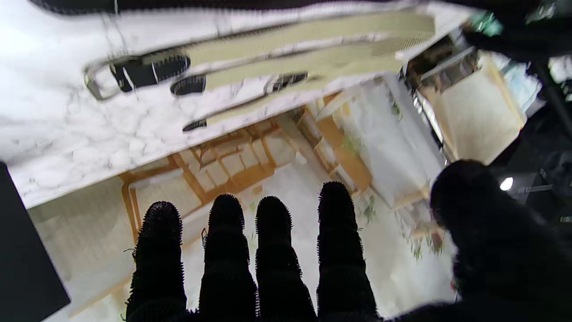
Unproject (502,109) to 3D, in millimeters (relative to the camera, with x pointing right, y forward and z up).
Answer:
(2199, 2385, 540)

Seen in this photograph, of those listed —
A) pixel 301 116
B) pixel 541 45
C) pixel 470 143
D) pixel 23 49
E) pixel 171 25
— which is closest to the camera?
pixel 23 49

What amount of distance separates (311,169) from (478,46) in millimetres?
621

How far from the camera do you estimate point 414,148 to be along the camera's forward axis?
122.8 cm

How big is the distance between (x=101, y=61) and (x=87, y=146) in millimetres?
152

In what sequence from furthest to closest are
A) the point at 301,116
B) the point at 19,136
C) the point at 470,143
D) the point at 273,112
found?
the point at 470,143, the point at 301,116, the point at 273,112, the point at 19,136

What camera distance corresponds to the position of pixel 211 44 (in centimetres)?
21.4

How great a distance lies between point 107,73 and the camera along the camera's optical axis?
186 millimetres

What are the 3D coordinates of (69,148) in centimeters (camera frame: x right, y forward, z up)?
(-22.9, 26.3, 1.7)

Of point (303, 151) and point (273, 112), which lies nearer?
point (273, 112)

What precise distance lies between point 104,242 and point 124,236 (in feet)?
0.115

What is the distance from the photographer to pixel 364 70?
1.739 ft

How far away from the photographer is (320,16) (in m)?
0.268

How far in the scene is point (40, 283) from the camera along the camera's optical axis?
0.202 meters

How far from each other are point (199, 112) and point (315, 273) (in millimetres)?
553

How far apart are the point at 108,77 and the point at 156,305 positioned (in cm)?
18.3

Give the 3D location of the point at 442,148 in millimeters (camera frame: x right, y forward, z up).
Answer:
(1338, 1998, 128)

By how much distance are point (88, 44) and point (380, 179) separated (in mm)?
1134

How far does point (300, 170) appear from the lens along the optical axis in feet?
2.778

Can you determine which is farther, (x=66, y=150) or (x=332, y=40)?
(x=332, y=40)

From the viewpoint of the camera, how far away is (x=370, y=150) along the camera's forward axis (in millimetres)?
1183

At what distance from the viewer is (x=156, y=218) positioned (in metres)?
0.111
